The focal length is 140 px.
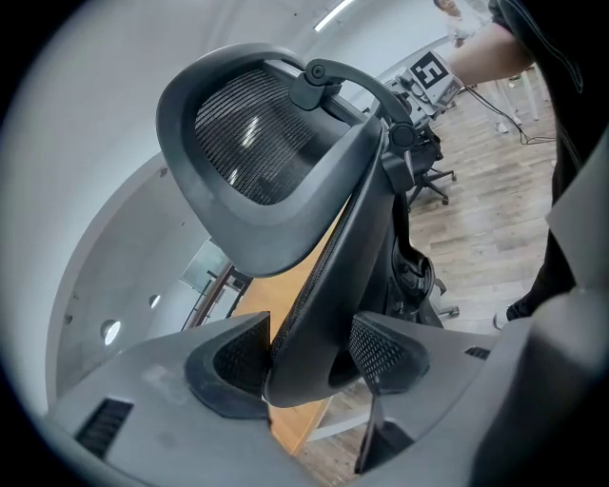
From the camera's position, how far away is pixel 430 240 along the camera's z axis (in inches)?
38.47

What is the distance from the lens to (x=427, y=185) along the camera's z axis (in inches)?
44.46

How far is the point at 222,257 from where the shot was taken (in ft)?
18.836

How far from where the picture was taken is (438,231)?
0.955 meters

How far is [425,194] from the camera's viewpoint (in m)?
1.248

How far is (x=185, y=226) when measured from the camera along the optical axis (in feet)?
13.860
